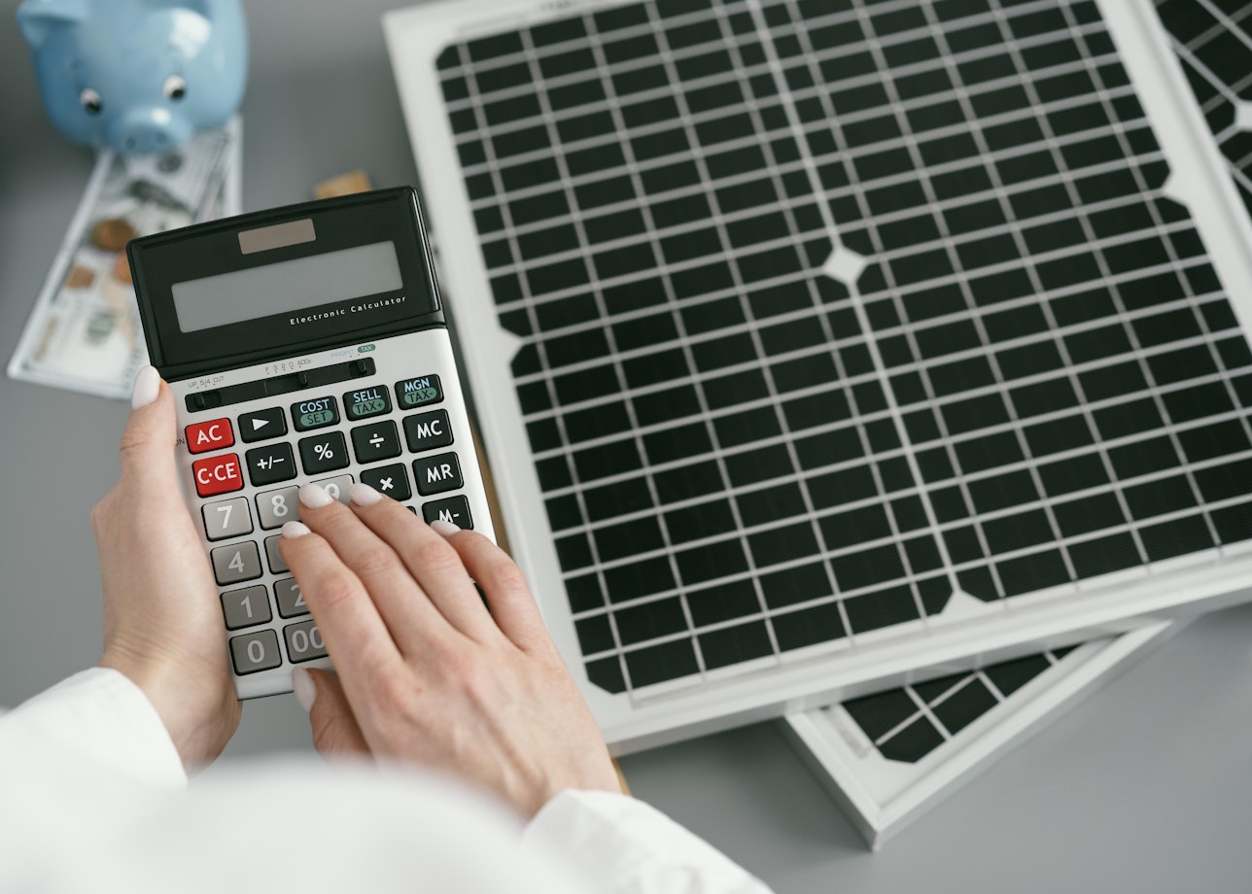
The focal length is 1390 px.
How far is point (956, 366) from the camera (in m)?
0.529
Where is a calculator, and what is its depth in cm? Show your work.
Location: (303, 395)
Edge pixels: (285, 691), (311, 203)
Size in the image = √((311 - 285)² + (691 - 203)²) = 489 px
True size ≈ 15.4 cm
Distance from the camera = focal length · true size / size in the image = 1390 · 15.4 / 489 = 43.8 cm
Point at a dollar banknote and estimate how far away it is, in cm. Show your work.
Location: (99, 267)
Edge pixels: (42, 382), (237, 117)
Size in the image = √((237 - 42)² + (382 - 117)²) = 329 px
True size ≈ 14.3 cm
Distance from the camera = focal length · true size / size in the image = 1390 · 14.3 / 329 = 60.4 cm
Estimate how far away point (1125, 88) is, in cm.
55.8
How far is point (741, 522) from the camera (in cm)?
51.7
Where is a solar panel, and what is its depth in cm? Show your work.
Location: (947, 728)
Edge pixels: (822, 780), (1176, 626)
Size in the image = √((1176 - 822)² + (780 - 626)²) = 386 px
True size ≈ 14.4 cm
Distance from the camera = focal length · true size / size in the image = 1390 · 14.4 / 386 = 51.9 cm
